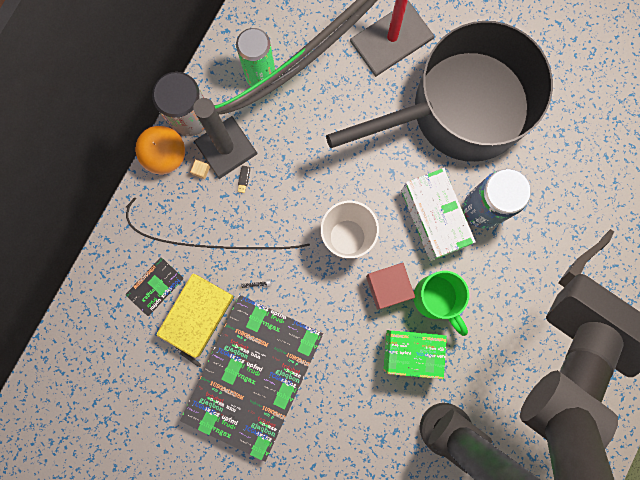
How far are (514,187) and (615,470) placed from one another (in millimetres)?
492

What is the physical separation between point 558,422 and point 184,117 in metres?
0.70

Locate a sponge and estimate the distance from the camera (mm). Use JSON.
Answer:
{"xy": [195, 315], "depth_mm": 1051}

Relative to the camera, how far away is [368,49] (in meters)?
1.12

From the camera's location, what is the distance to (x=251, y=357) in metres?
1.05

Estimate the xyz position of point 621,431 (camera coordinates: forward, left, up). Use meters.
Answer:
(1.058, -0.486, -0.308)

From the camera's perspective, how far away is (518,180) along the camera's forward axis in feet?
3.15

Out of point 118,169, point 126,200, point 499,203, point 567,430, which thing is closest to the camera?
point 567,430

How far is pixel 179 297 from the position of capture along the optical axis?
105.5 cm

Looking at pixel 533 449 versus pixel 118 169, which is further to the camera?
pixel 118 169

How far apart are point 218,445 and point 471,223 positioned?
1.805 ft

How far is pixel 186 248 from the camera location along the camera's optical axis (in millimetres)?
1098

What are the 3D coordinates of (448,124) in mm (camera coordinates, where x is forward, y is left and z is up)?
(1119, -219, 197)

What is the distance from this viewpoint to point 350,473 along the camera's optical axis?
1.05 meters

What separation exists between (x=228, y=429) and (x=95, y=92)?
2.266 ft

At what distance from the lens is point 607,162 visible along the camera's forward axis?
111.3 cm

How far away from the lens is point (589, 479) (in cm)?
50.9

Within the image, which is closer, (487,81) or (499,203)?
(499,203)

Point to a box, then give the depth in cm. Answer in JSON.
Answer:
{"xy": [415, 354], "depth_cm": 99.8}
